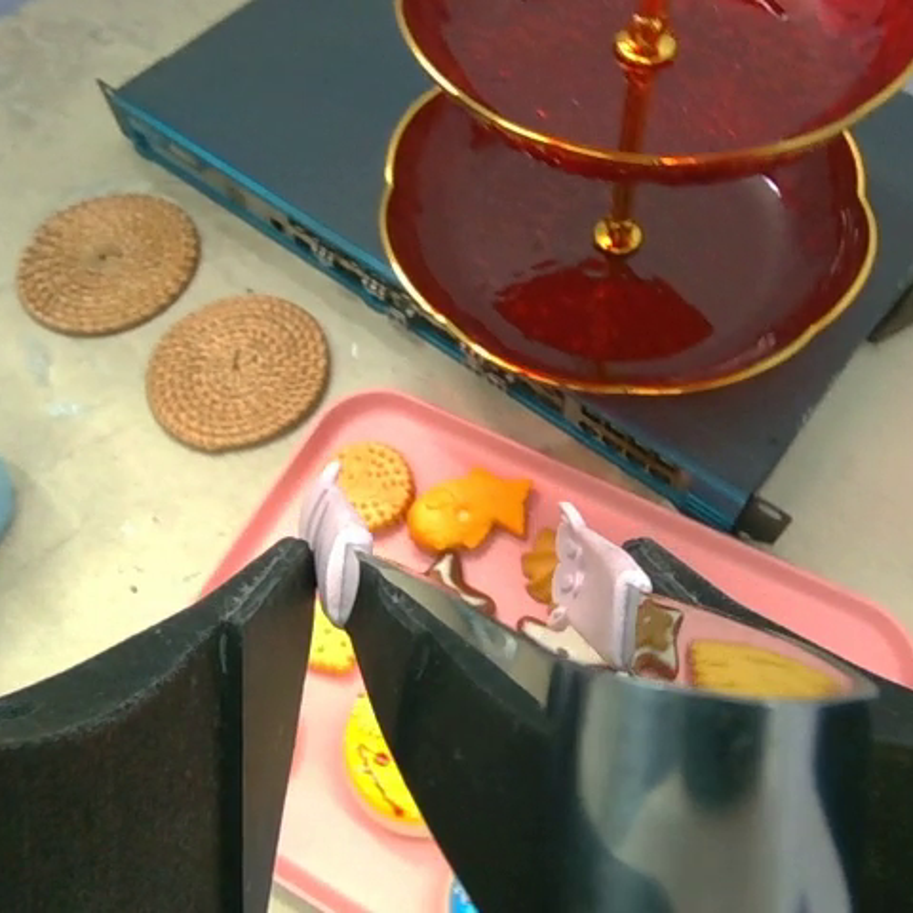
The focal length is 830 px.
Input: in camera coordinates (x forward, y left, z up), what is the position of the orange fish? use cm.
Output: 38.6, 1.1, -2.2
